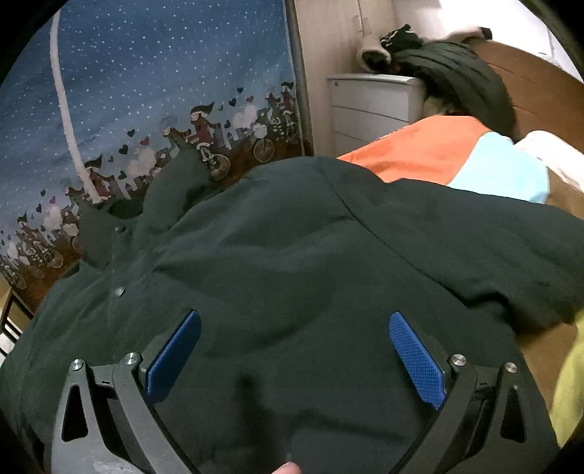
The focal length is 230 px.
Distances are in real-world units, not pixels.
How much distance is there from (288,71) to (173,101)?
45.1 centimetres

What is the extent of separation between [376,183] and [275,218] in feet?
0.369

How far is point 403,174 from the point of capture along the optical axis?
0.965 ft

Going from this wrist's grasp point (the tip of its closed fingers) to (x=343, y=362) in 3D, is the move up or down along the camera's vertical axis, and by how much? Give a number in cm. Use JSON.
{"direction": "down", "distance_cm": 3.2}

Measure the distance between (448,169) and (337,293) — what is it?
0.302 metres

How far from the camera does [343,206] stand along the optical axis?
0.187m

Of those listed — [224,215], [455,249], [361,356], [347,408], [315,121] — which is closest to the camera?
[347,408]

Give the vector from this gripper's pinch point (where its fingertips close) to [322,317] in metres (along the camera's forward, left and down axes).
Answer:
(0.006, -0.018, 0.010)

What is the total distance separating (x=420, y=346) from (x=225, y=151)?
0.740 metres

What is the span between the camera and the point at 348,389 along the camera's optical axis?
0.102m

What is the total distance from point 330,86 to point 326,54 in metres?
0.159

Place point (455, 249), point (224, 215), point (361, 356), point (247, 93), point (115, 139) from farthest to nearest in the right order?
point (247, 93)
point (115, 139)
point (224, 215)
point (455, 249)
point (361, 356)

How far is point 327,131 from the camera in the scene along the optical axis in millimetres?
917

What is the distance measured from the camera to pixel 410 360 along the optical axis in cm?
8.1

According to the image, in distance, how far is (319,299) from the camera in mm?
143

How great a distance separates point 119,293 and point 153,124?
0.543m

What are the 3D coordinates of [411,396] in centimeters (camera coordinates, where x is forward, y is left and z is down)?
(9.1, -6.4, 8.3)

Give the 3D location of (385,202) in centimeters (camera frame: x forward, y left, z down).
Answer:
(19.5, -8.5, -4.1)

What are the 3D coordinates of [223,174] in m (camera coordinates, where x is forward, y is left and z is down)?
(0.705, 0.239, -0.240)

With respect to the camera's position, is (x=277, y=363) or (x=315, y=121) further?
(x=315, y=121)

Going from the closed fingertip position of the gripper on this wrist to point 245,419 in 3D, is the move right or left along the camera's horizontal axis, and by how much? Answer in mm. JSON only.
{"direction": "left", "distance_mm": 27}

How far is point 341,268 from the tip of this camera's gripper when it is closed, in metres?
0.044

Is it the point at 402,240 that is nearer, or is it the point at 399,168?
the point at 402,240

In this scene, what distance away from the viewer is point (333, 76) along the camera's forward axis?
2.380ft

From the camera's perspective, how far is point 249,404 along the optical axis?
3.99 inches

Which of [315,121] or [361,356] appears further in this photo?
[315,121]

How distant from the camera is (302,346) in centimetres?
12.5
